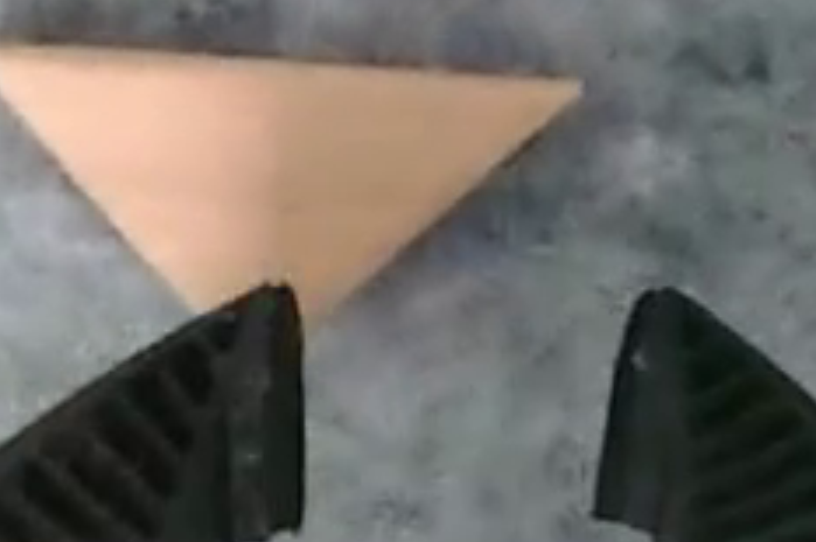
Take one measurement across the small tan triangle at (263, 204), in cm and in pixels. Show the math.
Physical size ≈ 1.8 cm
Endpoints: (258, 284), (274, 61)
Size in pixels = √((274 − 258)² + (284 − 61)²) = 224 px
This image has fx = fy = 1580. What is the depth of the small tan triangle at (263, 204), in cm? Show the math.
Distance = focal length × physical size / size in pixels = 1580 × 1.8 / 224 = 12.7 cm
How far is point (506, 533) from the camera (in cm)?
14.3
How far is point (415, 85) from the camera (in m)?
0.126
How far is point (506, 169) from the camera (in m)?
0.135
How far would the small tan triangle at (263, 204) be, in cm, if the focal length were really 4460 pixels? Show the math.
Distance = focal length × physical size / size in pixels = 4460 × 1.8 / 224 = 35.8 cm
